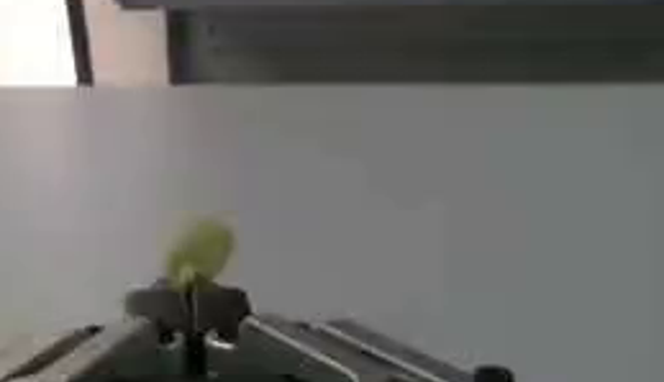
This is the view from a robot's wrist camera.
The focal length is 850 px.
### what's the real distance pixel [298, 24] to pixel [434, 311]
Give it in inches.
Approximately 45.8 in.

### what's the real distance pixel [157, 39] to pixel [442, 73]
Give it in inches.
Approximately 22.8 in.

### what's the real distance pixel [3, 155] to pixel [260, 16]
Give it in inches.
Approximately 40.0 in.

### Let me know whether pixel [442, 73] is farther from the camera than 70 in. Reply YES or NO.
NO.

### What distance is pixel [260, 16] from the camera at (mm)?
Approximately 1445 mm.

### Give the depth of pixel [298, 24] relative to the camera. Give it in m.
Approximately 1.451 m.

